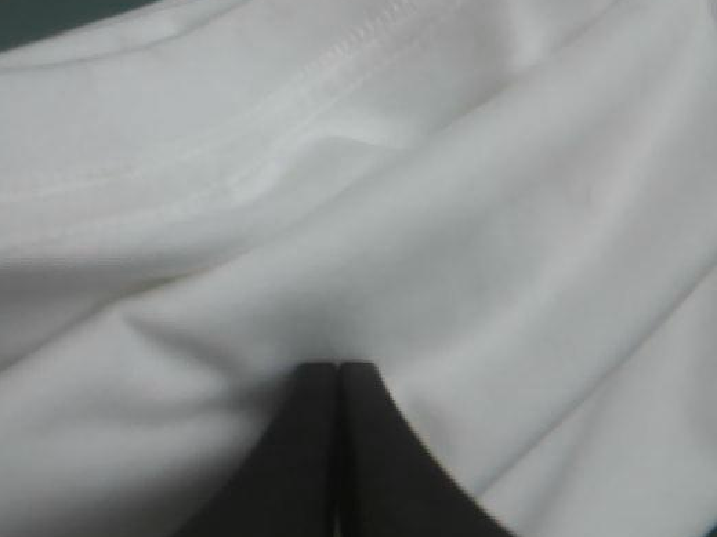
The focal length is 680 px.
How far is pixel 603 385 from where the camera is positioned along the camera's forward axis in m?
0.155

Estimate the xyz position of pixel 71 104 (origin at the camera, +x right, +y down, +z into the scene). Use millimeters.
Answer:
(-46, -26, 106)

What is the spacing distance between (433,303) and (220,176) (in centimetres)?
4.7

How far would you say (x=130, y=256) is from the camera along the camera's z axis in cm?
10.5

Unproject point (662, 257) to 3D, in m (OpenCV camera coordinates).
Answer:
(0.066, -0.003, 0.153)

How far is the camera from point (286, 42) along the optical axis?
12.4 cm

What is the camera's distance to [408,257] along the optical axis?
12.7 centimetres

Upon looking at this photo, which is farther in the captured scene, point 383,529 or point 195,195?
point 195,195

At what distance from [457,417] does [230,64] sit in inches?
3.03

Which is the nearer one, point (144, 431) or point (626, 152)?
point (144, 431)

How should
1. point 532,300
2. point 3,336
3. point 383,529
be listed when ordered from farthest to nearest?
point 532,300 → point 3,336 → point 383,529

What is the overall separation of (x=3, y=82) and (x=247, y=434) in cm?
6.8

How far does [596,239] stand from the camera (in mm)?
148

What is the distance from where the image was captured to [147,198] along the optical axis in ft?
0.352

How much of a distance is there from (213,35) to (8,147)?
0.130 ft

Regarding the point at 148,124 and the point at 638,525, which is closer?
the point at 148,124

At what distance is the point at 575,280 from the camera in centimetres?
14.4

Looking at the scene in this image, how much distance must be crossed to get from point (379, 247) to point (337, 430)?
0.037 meters

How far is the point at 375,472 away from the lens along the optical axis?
8.3cm

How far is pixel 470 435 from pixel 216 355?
2.01 inches

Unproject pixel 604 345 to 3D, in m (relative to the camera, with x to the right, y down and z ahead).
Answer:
(0.051, 0.016, 0.145)

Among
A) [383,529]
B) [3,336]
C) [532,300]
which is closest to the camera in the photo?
[383,529]

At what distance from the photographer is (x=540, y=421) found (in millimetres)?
138
